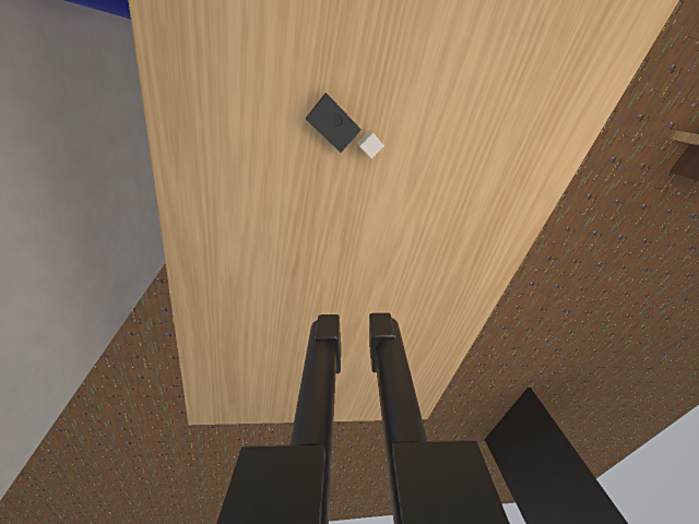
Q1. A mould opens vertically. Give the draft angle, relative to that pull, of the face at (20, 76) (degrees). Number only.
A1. 0

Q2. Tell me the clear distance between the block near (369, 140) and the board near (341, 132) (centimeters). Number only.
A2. 1.1

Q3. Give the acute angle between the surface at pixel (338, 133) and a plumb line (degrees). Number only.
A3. 90

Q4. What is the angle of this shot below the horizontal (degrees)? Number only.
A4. 56

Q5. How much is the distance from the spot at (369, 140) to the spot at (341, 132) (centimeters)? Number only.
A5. 3.8

